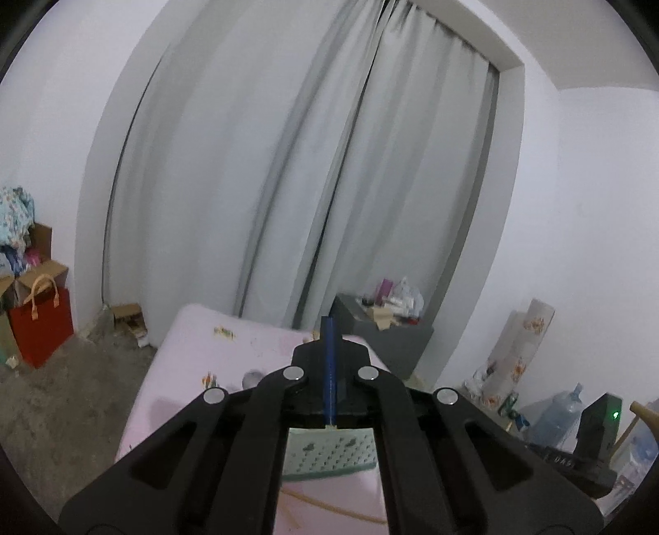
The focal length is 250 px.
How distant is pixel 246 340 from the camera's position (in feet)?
1.94

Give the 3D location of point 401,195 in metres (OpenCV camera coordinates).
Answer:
(0.405, -0.385, 1.383)

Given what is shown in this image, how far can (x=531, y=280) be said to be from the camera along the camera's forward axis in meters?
1.41

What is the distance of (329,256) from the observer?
3.910 feet

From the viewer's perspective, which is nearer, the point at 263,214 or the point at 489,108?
the point at 263,214

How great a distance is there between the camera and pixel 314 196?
1.06 m

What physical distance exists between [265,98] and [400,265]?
1.19 m

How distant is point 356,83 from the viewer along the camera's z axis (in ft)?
3.25

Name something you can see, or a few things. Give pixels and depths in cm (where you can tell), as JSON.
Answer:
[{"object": "loose chopstick", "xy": [329, 506]}, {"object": "red bag", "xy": [41, 329]}, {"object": "water bottle", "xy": [556, 420]}, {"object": "pink table", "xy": [198, 371], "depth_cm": 41.4}, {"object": "basket", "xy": [330, 453], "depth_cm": 25.5}]

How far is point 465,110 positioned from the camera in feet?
4.25

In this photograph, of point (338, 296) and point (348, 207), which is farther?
point (338, 296)

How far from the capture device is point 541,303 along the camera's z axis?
45.13 inches

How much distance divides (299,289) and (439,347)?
96.4 cm

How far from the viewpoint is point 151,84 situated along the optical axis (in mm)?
747

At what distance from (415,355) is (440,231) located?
2.623ft

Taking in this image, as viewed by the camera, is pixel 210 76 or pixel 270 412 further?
pixel 210 76

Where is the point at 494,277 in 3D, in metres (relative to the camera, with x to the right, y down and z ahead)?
(0.965, 0.092, 1.267)

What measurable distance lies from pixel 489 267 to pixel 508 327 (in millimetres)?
587
